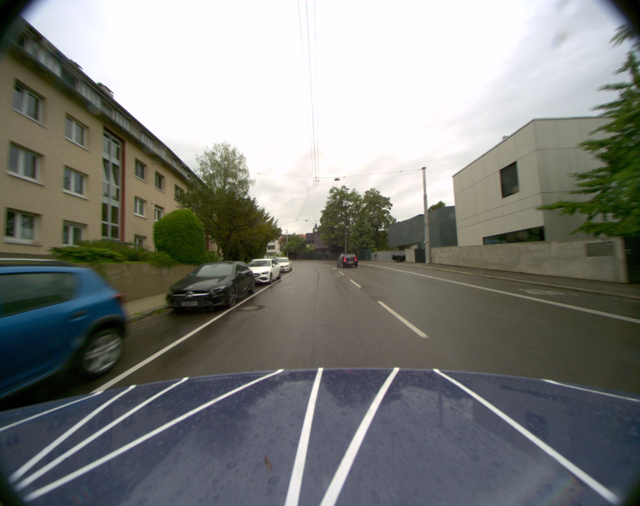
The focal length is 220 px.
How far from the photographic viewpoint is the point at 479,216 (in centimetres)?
1572

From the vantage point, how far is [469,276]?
12.0 meters

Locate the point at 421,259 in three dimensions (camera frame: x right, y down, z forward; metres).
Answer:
(9.40, 0.39, 21.13)

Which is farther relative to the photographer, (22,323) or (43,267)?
(43,267)

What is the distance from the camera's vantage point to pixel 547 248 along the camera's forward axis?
9.41 metres

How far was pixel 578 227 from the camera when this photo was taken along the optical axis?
1117cm

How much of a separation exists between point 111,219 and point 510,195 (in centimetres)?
2515

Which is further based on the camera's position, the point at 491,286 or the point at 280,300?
the point at 491,286

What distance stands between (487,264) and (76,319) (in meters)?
16.2

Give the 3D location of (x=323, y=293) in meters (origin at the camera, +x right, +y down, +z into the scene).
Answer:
(0.08, 1.61, 9.54)

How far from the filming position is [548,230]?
36.7ft

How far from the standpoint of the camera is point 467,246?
17.1 m

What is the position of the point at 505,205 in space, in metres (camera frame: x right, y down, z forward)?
(11.06, -3.00, 13.51)

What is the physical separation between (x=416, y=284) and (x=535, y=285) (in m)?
4.25

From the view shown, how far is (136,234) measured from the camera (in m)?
15.9

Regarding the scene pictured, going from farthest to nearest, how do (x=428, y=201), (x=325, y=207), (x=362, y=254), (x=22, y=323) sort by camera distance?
1. (x=325, y=207)
2. (x=362, y=254)
3. (x=428, y=201)
4. (x=22, y=323)

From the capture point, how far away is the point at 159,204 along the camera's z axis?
18544 millimetres

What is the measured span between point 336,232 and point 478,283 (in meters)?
36.7

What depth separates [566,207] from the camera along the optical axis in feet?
32.0

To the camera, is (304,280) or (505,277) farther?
(304,280)

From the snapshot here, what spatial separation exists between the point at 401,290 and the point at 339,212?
1347 inches

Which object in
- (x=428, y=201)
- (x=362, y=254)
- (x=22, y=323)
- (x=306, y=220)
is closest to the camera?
(x=22, y=323)

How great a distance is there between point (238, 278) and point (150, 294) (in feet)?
12.1
